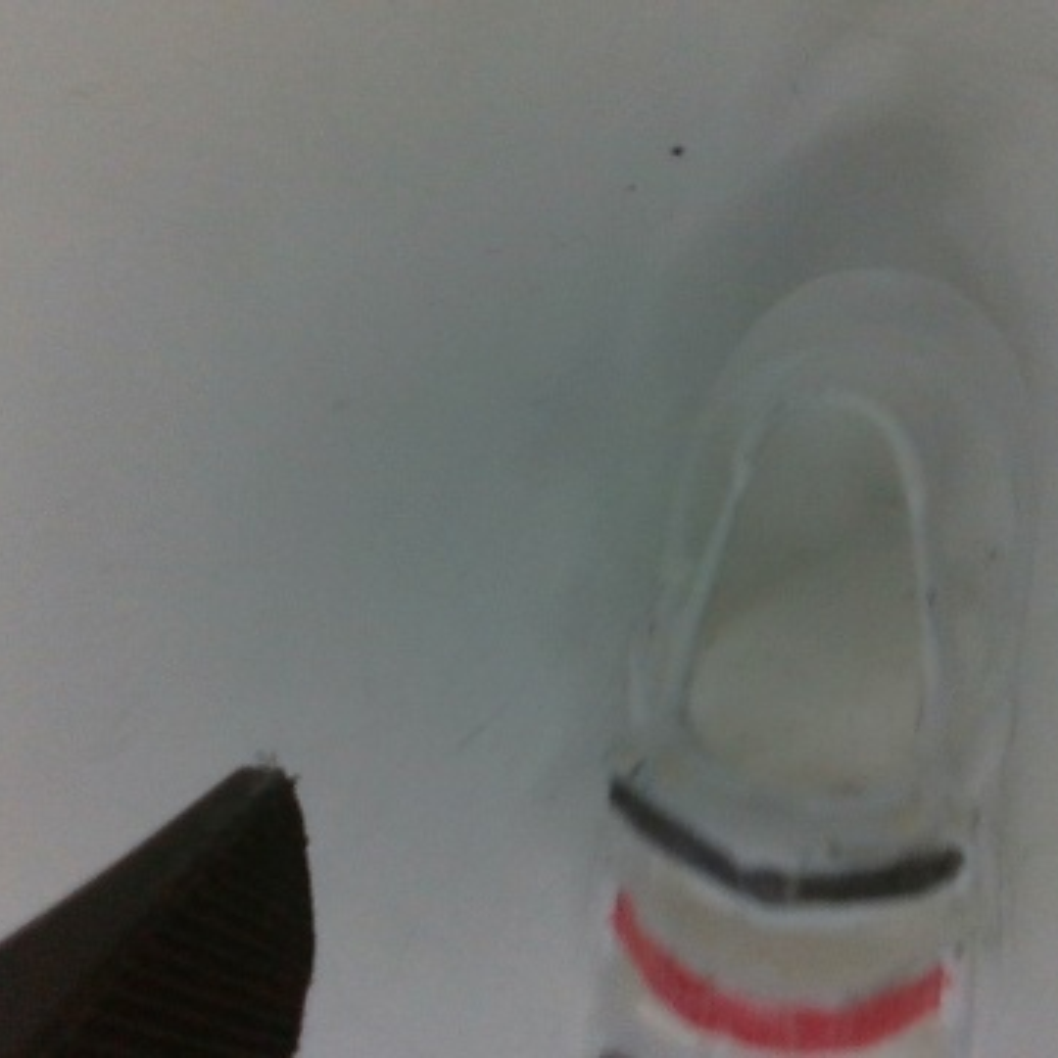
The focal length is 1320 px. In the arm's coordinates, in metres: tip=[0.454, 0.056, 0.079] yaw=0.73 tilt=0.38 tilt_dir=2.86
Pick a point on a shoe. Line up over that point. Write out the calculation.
Shoe: pixel (824, 677)
Going straight down, the gripper lands at: (771, 755)
Error right in the picture ≈ 0.007 m
Error up in the picture ≈ 0.011 m
Picture right, in the arm's axes = (cos(yaw), sin(yaw)) = (cos(0.73), sin(0.73)) = (0.745, 0.667)
Picture up, in the arm's axes = (-sin(yaw), cos(yaw)) = (-0.667, 0.745)
Move = error right · picture right + error up · picture up = 0.007 · (0.745, 0.667) + 0.011 · (-0.667, 0.745) = (-0.002, 0.013) m
Target = tip + move = (0.454, 0.056) + (-0.002, 0.013) = (0.452, 0.069) m
Length of the move = √((-0.002)² + 0.013²) = 0.013 m
Lined up before moving (within 0.02 m)? 0.013 < 0.02, so yes
